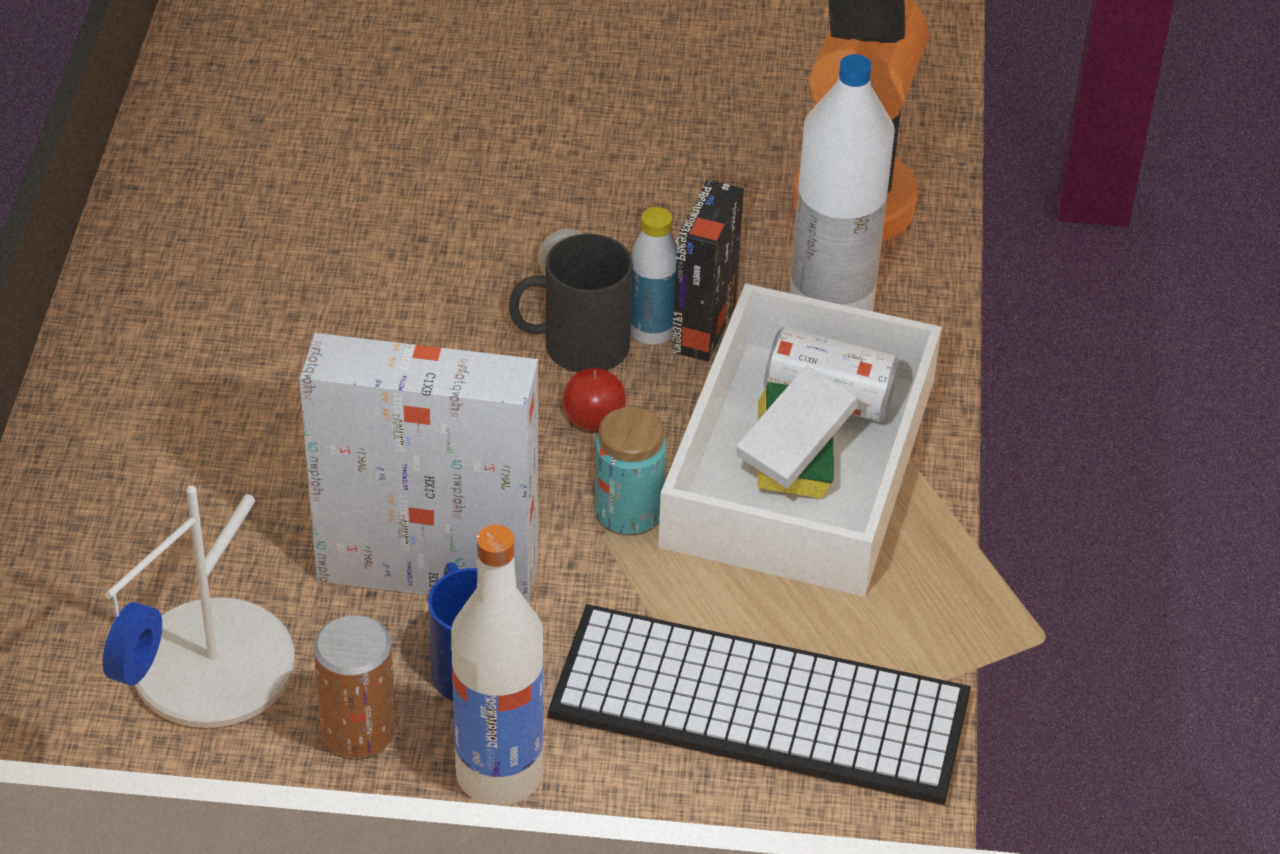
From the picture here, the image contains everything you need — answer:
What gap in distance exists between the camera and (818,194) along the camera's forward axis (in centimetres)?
270.4

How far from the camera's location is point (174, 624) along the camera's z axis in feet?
8.241

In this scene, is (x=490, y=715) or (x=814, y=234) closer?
(x=490, y=715)

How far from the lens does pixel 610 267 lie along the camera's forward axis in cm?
277.4

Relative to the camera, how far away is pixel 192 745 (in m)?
2.434

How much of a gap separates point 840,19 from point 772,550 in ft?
1.830

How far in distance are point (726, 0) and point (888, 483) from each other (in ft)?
2.788

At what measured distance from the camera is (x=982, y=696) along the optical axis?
3.659 meters

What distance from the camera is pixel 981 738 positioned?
142.10 inches

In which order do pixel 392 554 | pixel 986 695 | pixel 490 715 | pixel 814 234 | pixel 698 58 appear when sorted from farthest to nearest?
pixel 986 695
pixel 698 58
pixel 814 234
pixel 392 554
pixel 490 715

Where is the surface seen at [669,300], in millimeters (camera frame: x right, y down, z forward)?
(29, -126, 2771)

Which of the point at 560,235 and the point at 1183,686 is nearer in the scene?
the point at 560,235

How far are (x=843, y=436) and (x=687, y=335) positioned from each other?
0.626 ft

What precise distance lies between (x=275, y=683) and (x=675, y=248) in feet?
1.985

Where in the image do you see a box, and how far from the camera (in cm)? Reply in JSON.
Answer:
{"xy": [707, 270], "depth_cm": 270.3}

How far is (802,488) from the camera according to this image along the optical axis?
2637mm

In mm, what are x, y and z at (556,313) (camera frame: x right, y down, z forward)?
(-82, -112, 2734)

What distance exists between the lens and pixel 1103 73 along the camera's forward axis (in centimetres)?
411.5
